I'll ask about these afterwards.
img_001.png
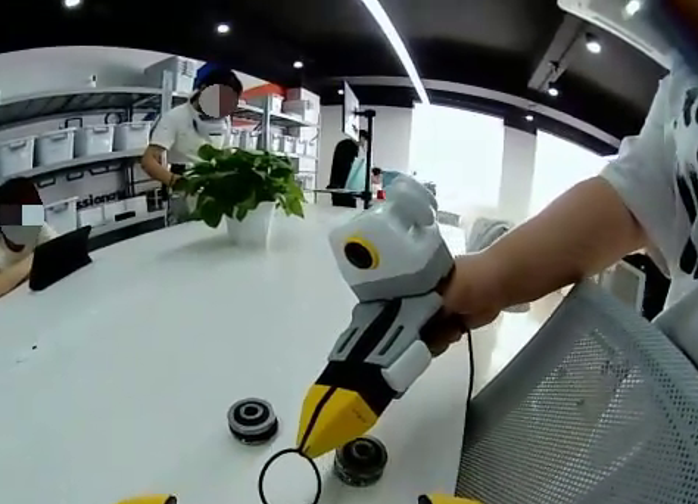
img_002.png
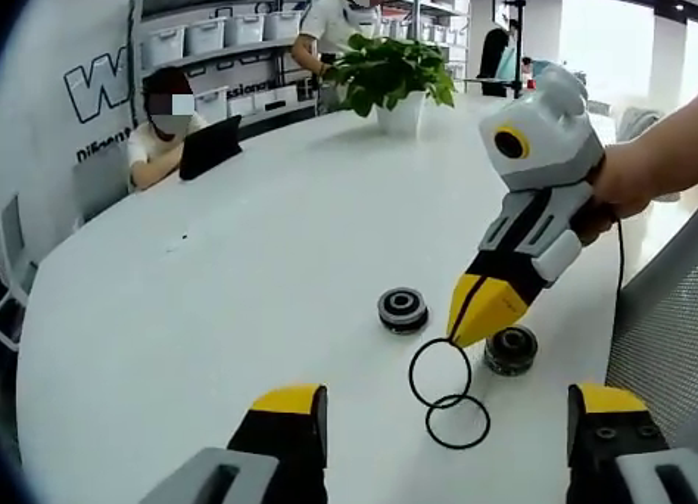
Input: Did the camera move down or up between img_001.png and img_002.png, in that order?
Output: down
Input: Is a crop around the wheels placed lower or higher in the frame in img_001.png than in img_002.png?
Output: lower
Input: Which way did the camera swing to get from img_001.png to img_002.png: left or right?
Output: left
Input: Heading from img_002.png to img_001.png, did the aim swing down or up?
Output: up
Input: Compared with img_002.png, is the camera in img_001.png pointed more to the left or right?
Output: right
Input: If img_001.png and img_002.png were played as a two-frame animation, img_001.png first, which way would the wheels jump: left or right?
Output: right
